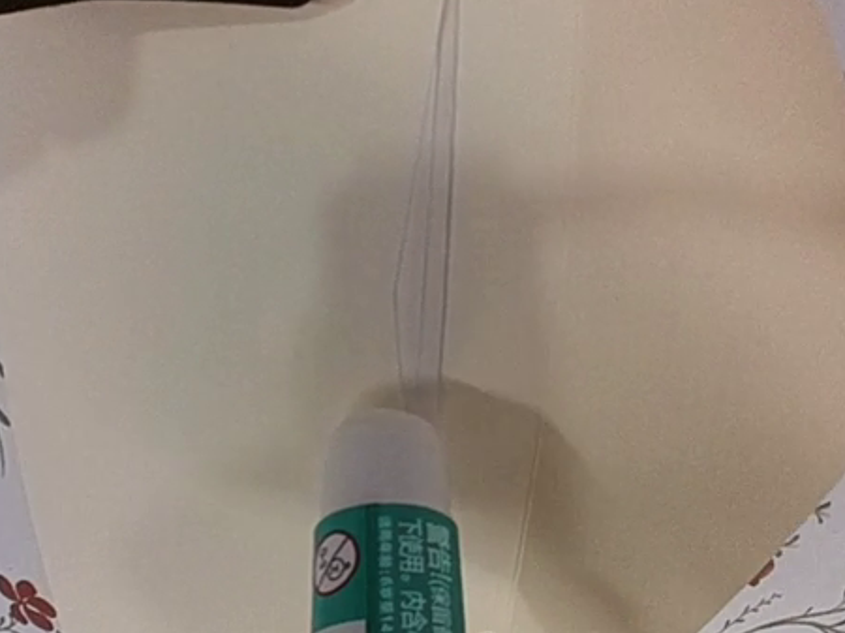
Q: Drawing a vertical line through the cream envelope, how many of the small white cap at (385,451) and the cream envelope lie strictly to its right in the picture: none or one?
A: none
Q: To reach the small white cap at (385,451) starting at the cream envelope, which would be the wrong way to move in the image, right or left?
A: right
